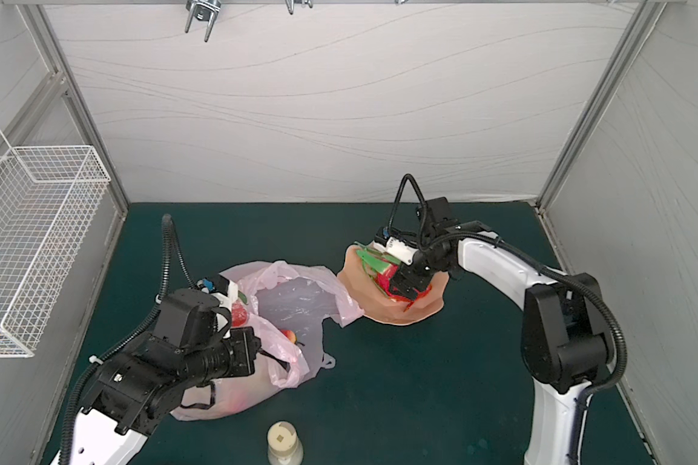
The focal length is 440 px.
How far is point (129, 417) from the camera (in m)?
0.450
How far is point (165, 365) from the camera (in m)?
0.516
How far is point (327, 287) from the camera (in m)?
0.872
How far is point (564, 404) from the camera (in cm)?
57.9
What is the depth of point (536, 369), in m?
0.580
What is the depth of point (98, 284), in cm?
113.1
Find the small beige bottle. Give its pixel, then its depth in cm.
(286, 452), 73.7 cm
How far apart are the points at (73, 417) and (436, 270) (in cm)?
66.3
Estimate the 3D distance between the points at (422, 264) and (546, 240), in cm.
50.6
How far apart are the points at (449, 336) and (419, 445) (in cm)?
26.4
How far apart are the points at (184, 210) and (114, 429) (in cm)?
87.0
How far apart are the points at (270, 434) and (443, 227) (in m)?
0.474
